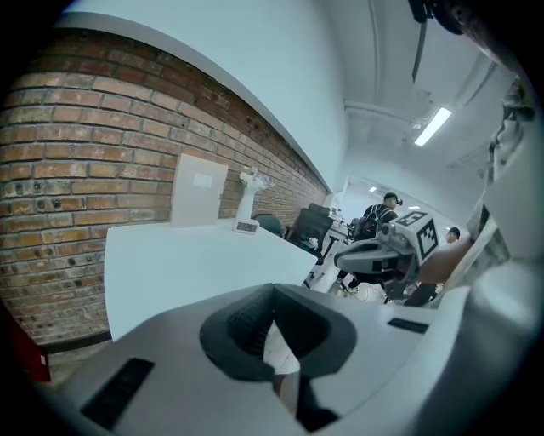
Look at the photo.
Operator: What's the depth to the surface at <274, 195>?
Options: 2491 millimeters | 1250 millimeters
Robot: 1250 millimeters
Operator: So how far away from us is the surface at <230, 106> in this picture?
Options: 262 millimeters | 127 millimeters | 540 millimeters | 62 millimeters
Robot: 540 millimeters
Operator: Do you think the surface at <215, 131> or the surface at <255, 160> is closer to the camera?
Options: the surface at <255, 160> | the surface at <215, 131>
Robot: the surface at <215, 131>
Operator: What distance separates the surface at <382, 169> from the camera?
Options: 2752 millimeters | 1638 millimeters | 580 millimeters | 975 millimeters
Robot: 2752 millimeters
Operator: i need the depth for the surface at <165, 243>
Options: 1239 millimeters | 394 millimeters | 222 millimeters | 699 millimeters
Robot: 394 millimeters
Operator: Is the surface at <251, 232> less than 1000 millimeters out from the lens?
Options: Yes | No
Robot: Yes
